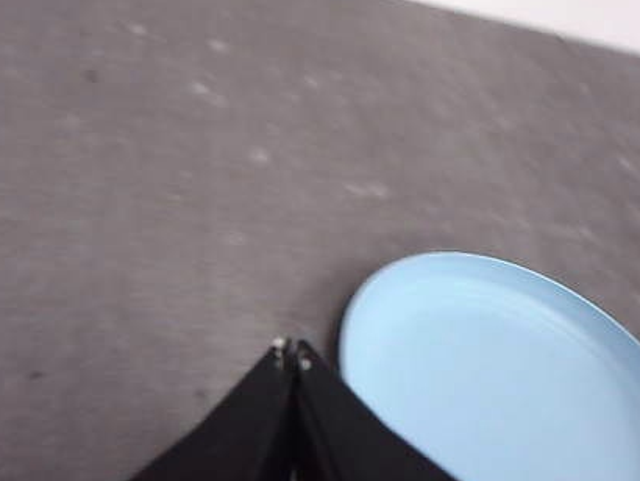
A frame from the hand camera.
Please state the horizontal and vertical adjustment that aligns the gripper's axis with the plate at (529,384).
131 millimeters to the right, 150 millimeters down.
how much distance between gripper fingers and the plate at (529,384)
~297 millimeters.
